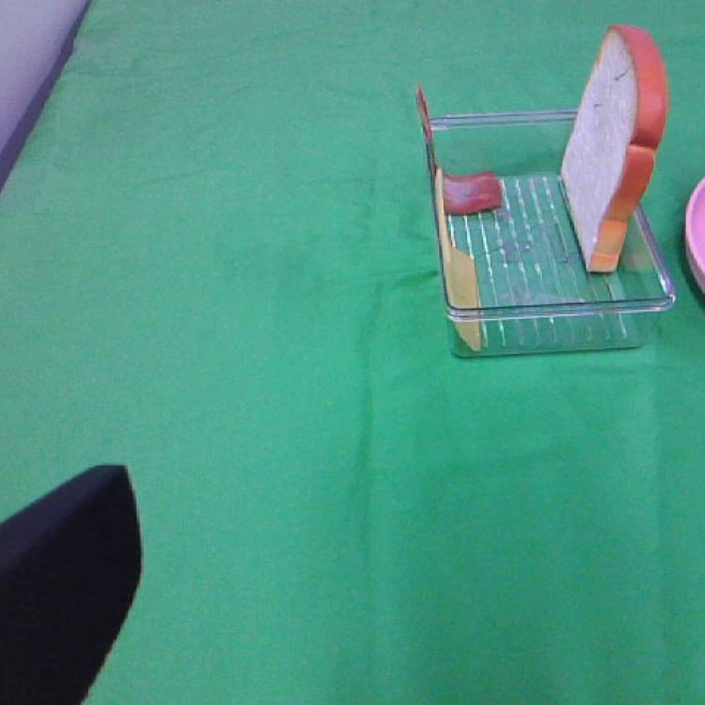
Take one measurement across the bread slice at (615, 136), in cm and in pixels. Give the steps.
Real size: about 13.7 cm
Edge pixels: (581, 245), (649, 34)
Size in pixels = sqrt((649 - 581)^2 + (245 - 34)^2) = 222 px
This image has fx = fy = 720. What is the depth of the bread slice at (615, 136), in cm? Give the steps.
Depth = focal length * real size / size in pixels = 720 * 13.7 / 222 = 44.4 cm
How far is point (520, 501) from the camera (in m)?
0.38
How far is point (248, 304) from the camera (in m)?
0.47
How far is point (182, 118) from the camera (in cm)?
60.5
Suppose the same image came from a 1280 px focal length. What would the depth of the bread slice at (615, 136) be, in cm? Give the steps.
Depth = focal length * real size / size in pixels = 1280 * 13.7 / 222 = 79.0 cm
